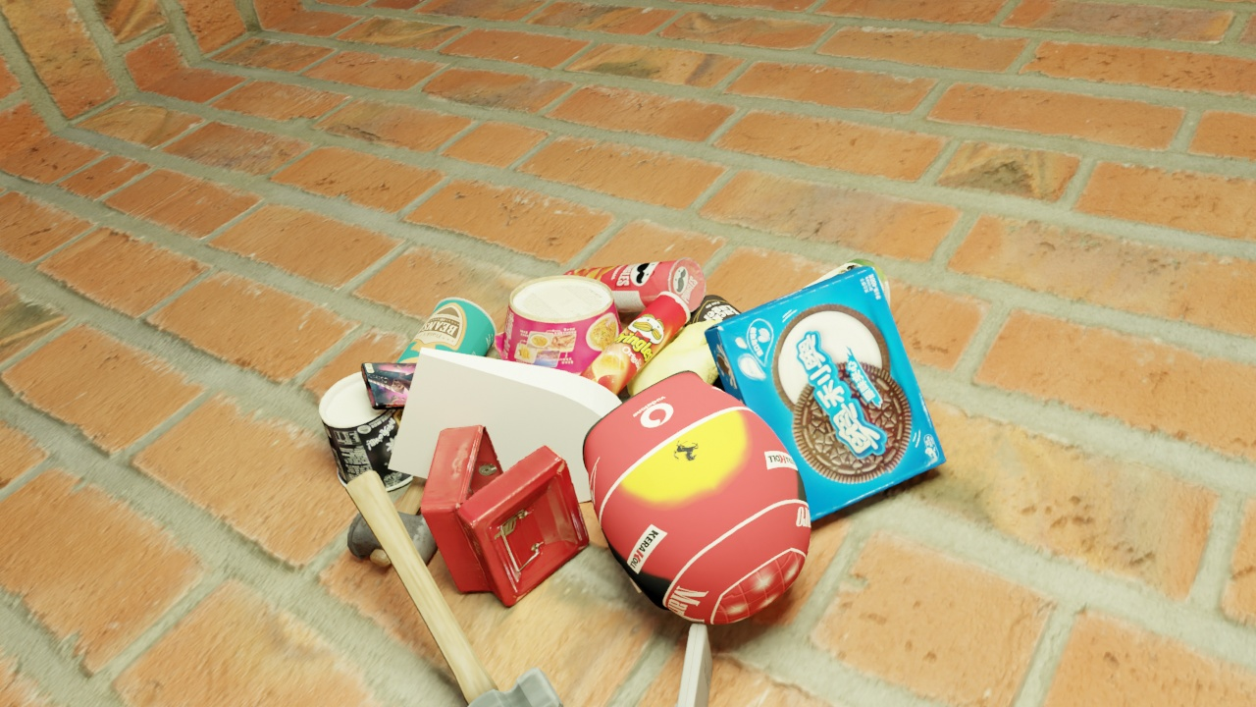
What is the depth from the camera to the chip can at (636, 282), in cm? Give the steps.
Edges: (566, 274), (695, 261)
Real size across the line of sight ~ 18.3 cm
Size in pixels = sqrt((695 - 566)**2 + (274 - 261)**2) = 130 px
Focal length ~ 900 px
Distance from the camera = focal length * real size / size in pixels = 900 * 18.3 / 130 = 126.7 cm
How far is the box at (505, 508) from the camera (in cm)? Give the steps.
Edges: (482, 426), (482, 593)
Real size across the line of sight ~ 18.3 cm
Size in pixels = 593 - 426 = 167 px
Distance from the camera = focal length * real size / size in pixels = 900 * 18.3 / 167 = 98.6 cm
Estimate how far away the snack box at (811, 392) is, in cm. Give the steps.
Edges: (786, 295), (869, 496)
Real size across the line of sight ~ 24.1 cm
Size in pixels = sqrt((869 - 786)**2 + (496 - 295)**2) = 217 px
Distance from the camera = focal length * real size / size in pixels = 900 * 24.1 / 217 = 100.0 cm
